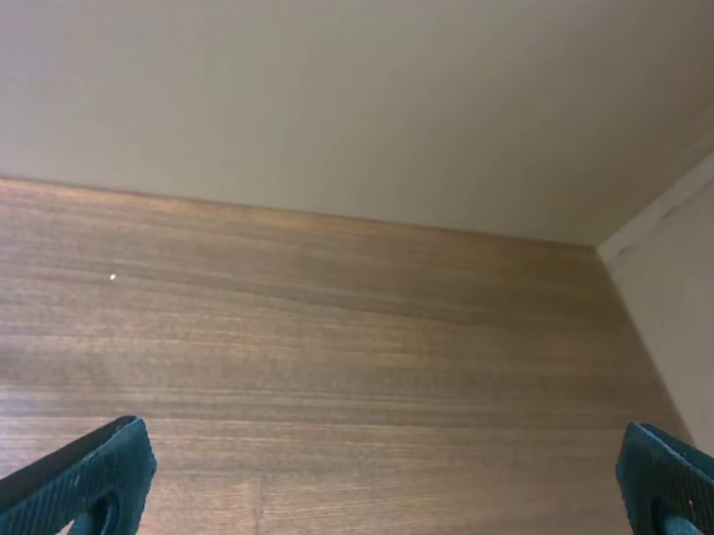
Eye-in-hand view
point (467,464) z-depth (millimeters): 433
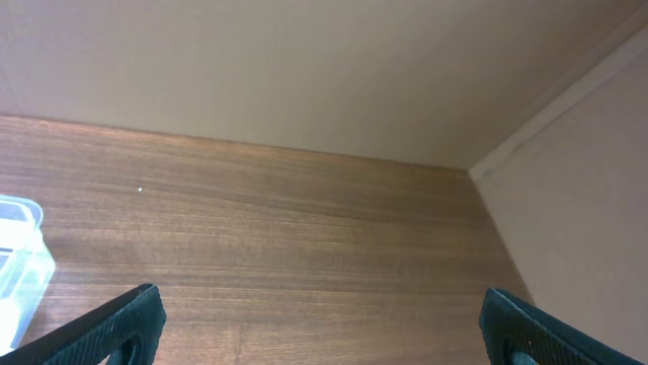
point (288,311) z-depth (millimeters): 401
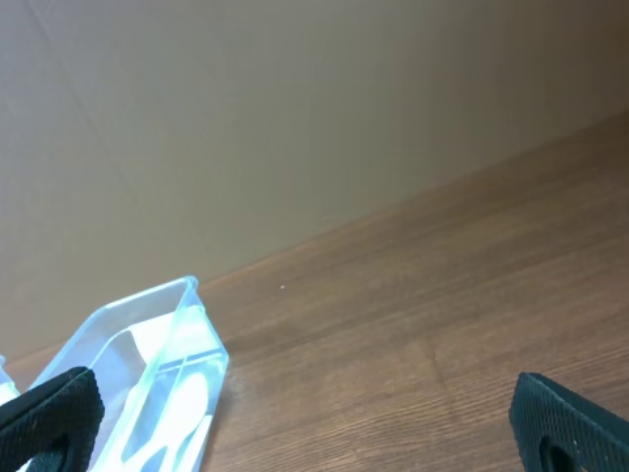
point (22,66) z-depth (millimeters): 508
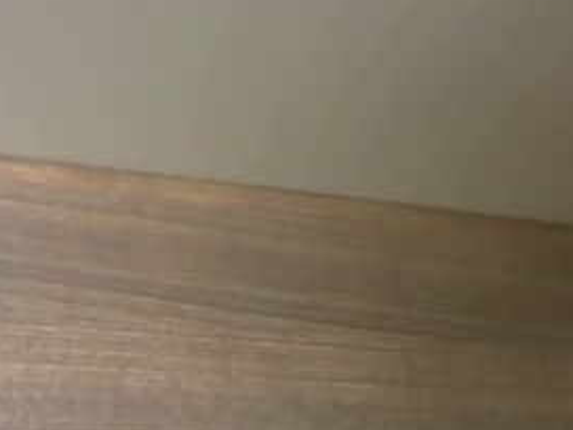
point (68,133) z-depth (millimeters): 506
